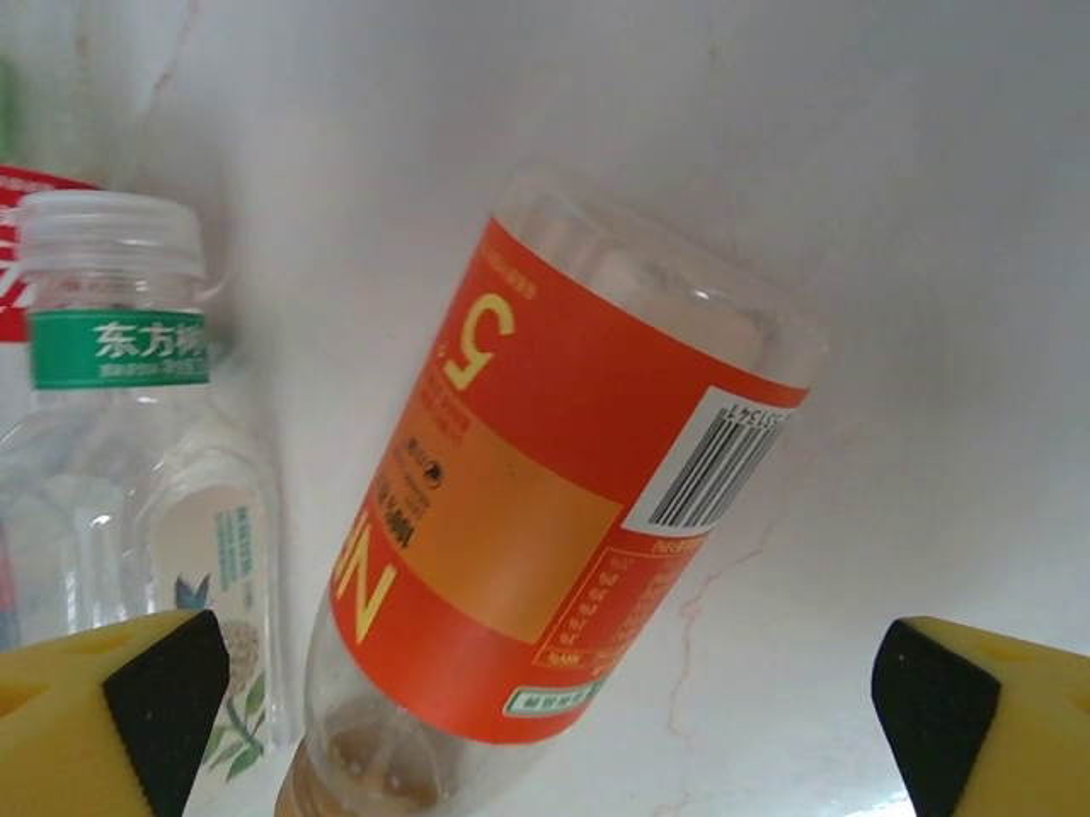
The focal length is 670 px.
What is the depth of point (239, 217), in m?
0.191
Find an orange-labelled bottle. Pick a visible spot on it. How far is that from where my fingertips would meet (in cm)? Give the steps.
Where the fingertips would meet: pixel (551, 647), depth ≈ 9.4 cm
Orange-labelled bottle: pixel (544, 511), depth ≈ 9.3 cm
Ahead = object depth − fingertip depth = 9.3 − 9.4 = -0.1 cm
Right of the fingertips ≈ -0.1 cm
Down from the fingertips ≈ -1.9 cm
Total distance = √(ahead² + right² + down²) = √((-0.1)² + (-0.1)² + (-1.9)²) = 1.9 cm
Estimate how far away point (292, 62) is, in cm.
17.8
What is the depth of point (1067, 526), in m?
0.117
